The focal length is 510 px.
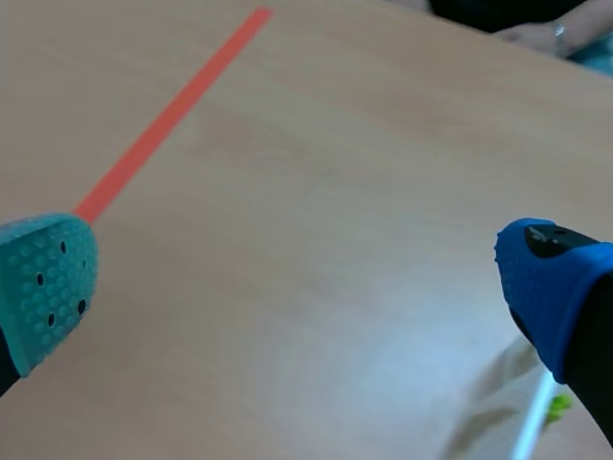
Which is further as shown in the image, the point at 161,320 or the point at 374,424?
the point at 161,320

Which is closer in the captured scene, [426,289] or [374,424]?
[374,424]

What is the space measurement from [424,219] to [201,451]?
0.823 feet

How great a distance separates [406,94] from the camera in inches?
20.68

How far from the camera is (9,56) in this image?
0.502 m

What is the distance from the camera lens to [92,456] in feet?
1.026

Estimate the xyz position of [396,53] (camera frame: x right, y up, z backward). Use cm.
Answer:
(10.2, 20.0, -56.3)

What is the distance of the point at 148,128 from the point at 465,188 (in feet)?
0.967

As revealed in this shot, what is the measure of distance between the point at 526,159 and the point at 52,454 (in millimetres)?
459

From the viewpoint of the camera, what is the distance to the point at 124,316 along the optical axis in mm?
364

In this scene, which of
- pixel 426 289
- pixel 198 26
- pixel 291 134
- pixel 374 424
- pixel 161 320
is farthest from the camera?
pixel 198 26

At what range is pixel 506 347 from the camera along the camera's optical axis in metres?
0.371

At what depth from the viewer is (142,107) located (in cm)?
47.9

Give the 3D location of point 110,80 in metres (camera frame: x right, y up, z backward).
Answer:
(-0.188, 0.144, -0.496)

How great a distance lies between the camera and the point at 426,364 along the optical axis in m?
0.360

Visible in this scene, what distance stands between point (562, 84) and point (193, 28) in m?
0.423

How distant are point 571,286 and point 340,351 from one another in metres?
0.286

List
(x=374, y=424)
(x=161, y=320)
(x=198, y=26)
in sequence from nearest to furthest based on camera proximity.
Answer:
(x=374, y=424), (x=161, y=320), (x=198, y=26)

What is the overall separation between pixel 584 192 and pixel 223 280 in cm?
34.9

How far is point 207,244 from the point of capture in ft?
1.321

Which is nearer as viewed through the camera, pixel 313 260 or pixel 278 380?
pixel 278 380

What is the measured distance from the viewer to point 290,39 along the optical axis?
0.558 meters

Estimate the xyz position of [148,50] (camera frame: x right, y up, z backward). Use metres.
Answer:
(-0.161, 0.183, -0.525)
